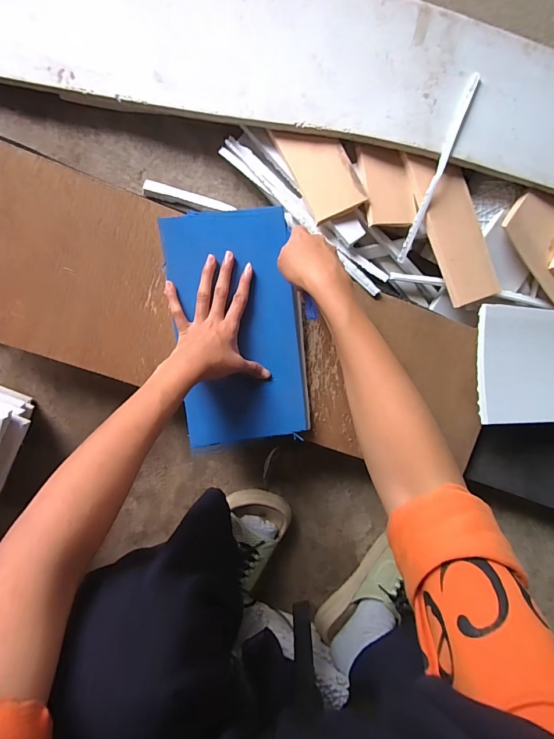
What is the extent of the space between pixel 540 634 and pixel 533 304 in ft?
1.642

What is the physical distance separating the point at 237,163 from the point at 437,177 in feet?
0.874

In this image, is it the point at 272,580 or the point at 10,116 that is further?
the point at 272,580

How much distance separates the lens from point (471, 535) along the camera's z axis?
237 millimetres

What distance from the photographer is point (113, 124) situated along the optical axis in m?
0.494

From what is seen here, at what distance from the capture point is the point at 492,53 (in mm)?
514

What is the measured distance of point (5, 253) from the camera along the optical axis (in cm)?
44.7

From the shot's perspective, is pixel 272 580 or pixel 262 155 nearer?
pixel 262 155

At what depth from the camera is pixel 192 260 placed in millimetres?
444

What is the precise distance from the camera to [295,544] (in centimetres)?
60.2

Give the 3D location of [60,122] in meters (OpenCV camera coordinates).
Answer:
(-0.286, -0.327, 0.493)

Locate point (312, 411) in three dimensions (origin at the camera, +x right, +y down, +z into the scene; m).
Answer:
(0.049, 0.057, 0.514)

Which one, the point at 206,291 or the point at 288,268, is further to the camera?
the point at 206,291

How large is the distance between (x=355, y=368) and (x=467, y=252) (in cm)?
31.8

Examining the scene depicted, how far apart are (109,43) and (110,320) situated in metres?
0.346

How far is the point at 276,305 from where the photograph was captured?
0.468 m

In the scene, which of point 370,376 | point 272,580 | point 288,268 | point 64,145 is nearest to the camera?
point 370,376

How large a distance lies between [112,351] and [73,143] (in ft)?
0.943

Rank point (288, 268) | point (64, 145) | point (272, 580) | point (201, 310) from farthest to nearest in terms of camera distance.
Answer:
point (272, 580) → point (64, 145) → point (201, 310) → point (288, 268)

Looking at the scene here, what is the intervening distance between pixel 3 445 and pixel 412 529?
46.7cm

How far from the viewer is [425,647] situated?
246 mm

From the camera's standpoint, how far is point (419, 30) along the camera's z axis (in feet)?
1.631

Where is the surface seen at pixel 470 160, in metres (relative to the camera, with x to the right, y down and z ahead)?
(0.261, -0.281, 0.502)
